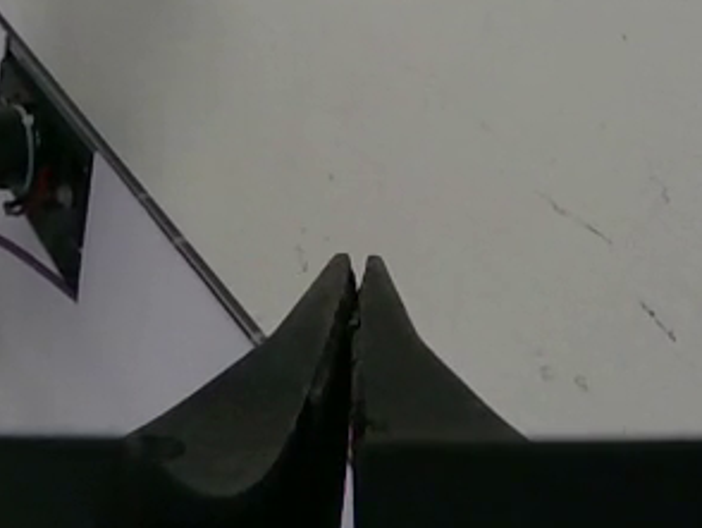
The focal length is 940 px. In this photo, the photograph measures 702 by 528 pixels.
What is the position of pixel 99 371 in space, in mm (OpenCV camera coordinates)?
(-176, 74, 676)

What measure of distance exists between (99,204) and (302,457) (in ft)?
1.946

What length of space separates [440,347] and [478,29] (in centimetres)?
12.6

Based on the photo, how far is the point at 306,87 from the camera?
1.412 ft

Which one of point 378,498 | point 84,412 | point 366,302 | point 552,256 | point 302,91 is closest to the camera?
point 378,498

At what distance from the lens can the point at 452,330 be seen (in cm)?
36.9

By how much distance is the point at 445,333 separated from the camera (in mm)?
372

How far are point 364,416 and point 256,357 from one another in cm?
2.2

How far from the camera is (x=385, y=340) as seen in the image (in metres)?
0.109

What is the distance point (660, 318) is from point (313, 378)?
21.6cm

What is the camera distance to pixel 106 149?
63.2 centimetres

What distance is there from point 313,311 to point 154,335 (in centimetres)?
48.8

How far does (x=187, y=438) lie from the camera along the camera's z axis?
81mm

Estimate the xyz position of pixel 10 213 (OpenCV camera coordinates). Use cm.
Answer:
(-27.0, -4.1, 75.4)

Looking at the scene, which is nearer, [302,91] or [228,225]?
[302,91]

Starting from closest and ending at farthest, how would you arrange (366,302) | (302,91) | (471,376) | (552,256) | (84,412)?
(366,302), (552,256), (471,376), (302,91), (84,412)

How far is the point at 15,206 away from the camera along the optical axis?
2.458 feet

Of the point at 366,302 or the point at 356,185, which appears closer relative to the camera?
the point at 366,302

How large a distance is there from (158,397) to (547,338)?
332 millimetres

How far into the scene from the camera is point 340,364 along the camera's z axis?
103 millimetres

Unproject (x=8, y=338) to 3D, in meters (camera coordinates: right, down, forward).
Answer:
(-0.301, 0.064, 0.848)

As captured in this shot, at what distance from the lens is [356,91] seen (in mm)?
400

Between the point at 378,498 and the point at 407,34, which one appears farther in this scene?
the point at 407,34
